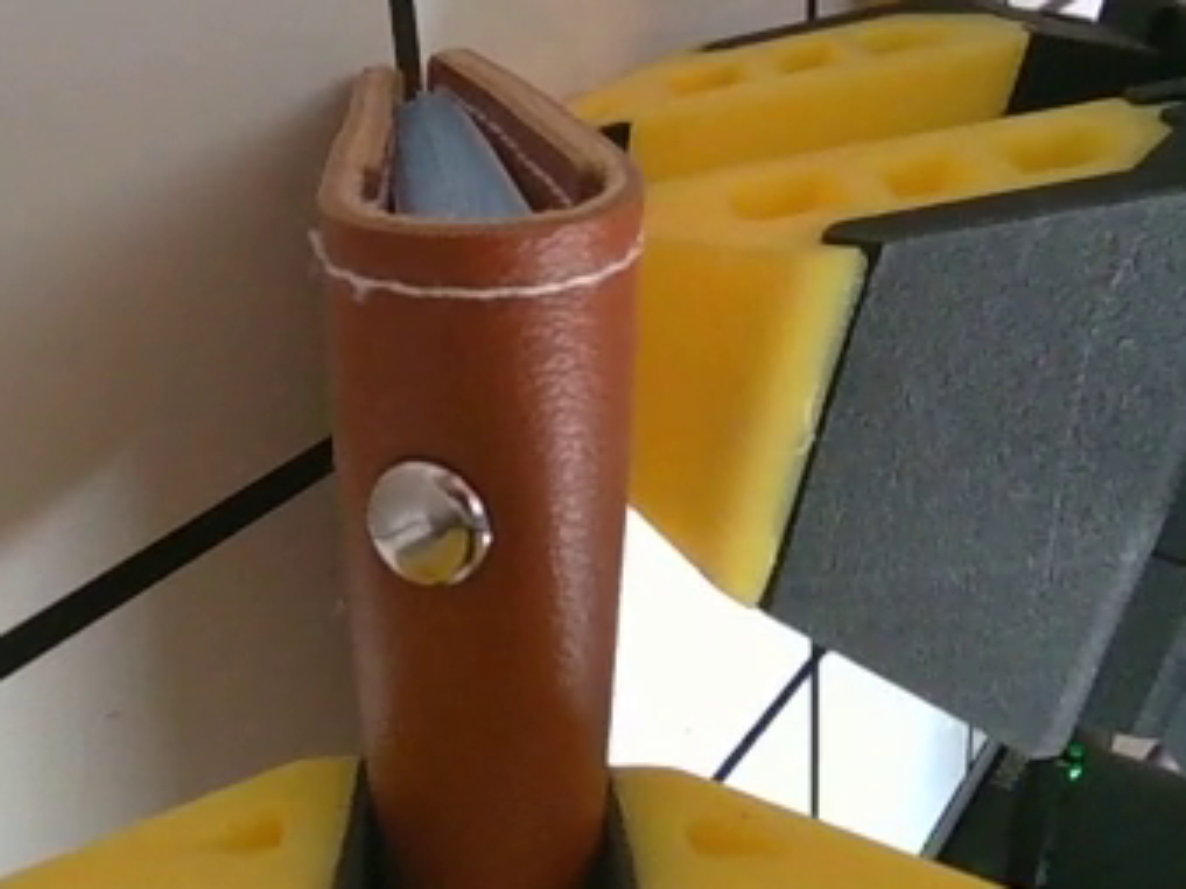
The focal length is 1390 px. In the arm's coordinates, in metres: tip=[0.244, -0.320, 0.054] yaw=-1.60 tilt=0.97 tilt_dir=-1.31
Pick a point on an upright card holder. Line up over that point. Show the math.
Upright card holder: pixel (477, 596)
Where the gripper would land: (61, 651)
Error right in the picture ≈ -0.015 m, after correcting for the viewing angle (in raw pixels, the point is right of the landing spot)
Error up in the picture ≈ 0.025 m
Picture right, in the arm's axes = (cos(yaw), sin(yaw)) = (cos(-1.60), sin(-1.60)) = (-0.029, -1.000)
Picture up, in the arm's axes = (-sin(yaw), cos(yaw)) = (1.000, -0.029)
Move = error right * picture right + error up * picture up = -0.015 * (-0.029, -1.000) + 0.025 * (1.000, -0.029) = (0.025, 0.014) m
Goal = tip + move = (0.244, -0.320) + (0.025, 0.014) = (0.269, -0.306) m
Distance to move = sqrt(0.025^2 + 0.014^2) = 0.029 m
Lined up already (within 0.02 m)? 0.029 >= 0.02, so no
